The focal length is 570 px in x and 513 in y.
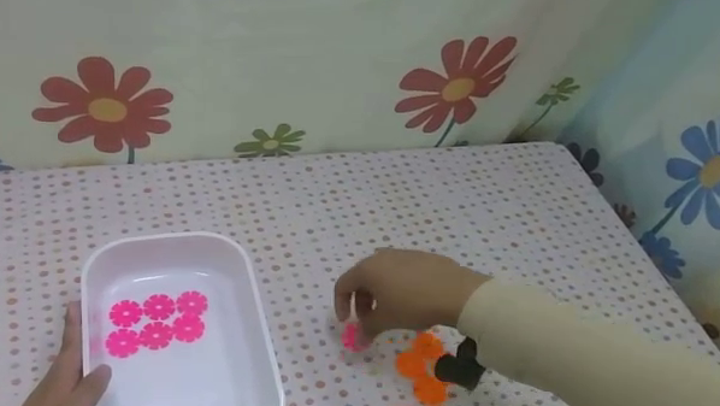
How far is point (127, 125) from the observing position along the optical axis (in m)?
0.64

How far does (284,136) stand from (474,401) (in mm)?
411

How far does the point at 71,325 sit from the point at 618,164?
78.7 cm

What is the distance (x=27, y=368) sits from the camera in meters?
0.51

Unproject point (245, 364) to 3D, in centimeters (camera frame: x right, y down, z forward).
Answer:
(-11.5, 18.0, 55.8)

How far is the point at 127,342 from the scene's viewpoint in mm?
540

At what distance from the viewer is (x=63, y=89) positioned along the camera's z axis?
22.45 inches

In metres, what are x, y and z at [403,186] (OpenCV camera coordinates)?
(0.056, -0.024, 0.784)

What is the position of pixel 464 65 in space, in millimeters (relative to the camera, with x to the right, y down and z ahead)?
(122, -182, 718)

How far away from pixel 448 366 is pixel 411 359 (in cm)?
12.7

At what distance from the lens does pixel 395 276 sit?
50.0cm

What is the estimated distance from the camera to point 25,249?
1.922 feet

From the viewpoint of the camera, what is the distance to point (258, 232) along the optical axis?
677 millimetres

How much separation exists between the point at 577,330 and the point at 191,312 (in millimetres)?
369

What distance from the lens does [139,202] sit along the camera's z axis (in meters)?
0.66

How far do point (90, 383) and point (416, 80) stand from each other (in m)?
0.52

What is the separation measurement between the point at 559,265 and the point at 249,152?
420 millimetres

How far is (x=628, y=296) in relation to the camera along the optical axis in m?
0.74
